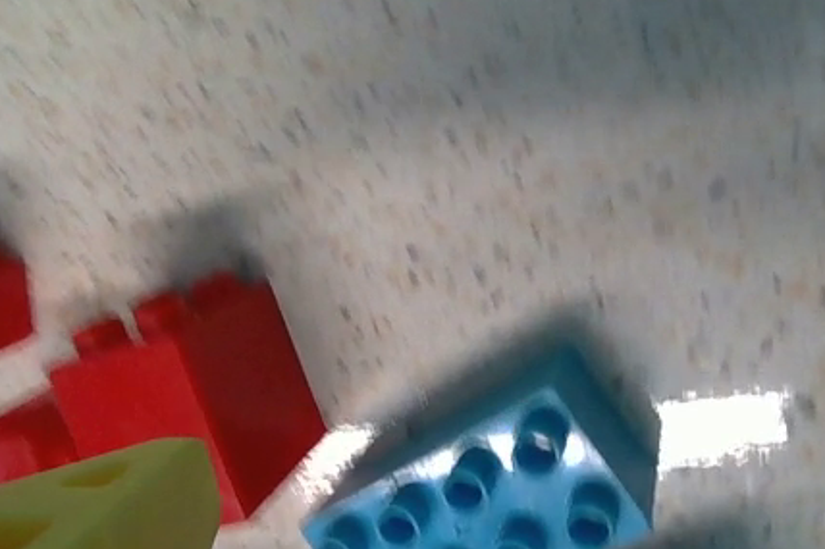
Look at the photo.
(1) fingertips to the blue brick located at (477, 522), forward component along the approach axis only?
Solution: approximately 3.0 cm
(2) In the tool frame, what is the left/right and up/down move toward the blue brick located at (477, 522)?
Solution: 0.9 cm left / 4.4 cm down
